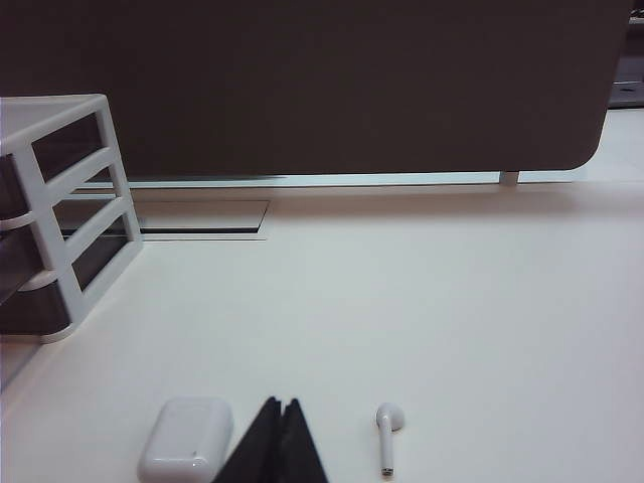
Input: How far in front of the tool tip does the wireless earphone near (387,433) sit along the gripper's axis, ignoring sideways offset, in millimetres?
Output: approximately 109 millimetres
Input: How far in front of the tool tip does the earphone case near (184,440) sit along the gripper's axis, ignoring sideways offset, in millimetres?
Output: approximately 94 millimetres
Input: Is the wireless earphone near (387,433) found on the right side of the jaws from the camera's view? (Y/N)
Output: Y
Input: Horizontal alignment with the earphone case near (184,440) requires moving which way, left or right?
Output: left
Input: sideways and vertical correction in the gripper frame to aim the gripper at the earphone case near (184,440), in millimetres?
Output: left 71 millimetres; down 143 millimetres
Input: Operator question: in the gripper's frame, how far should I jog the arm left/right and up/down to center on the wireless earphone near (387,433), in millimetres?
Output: right 42 millimetres; down 155 millimetres
